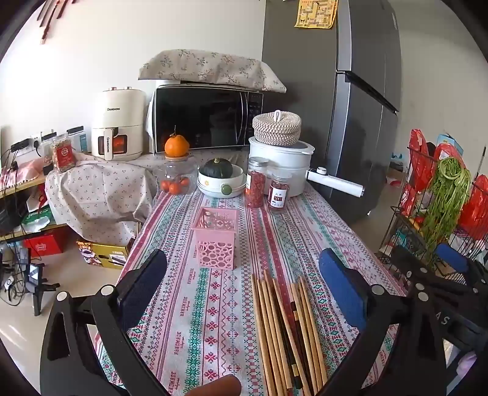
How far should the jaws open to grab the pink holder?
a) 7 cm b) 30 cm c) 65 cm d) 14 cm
a) 7 cm
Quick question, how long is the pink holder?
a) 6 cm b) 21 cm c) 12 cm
c) 12 cm
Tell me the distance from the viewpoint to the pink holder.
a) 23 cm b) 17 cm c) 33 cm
c) 33 cm
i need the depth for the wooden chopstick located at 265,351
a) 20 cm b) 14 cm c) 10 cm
a) 20 cm
